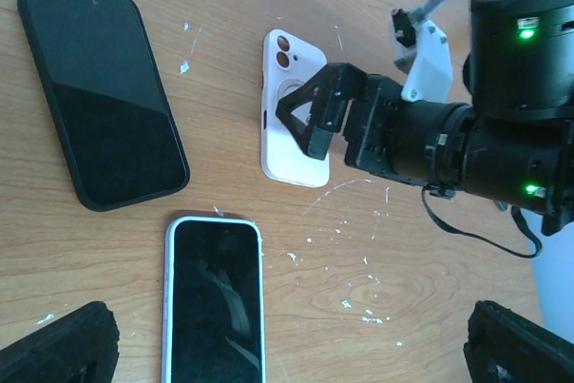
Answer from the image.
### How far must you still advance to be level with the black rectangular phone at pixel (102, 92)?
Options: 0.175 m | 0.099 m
0.175 m

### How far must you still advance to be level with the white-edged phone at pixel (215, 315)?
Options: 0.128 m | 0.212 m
0.128 m

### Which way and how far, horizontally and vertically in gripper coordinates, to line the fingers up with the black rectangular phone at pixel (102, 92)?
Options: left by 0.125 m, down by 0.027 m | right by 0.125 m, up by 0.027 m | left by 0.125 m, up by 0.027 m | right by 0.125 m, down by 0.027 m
left by 0.125 m, up by 0.027 m

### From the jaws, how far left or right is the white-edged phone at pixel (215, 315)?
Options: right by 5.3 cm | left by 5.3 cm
left by 5.3 cm

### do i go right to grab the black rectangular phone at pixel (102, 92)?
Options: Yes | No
No

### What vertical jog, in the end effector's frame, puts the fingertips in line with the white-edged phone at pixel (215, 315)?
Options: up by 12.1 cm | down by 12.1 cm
down by 12.1 cm

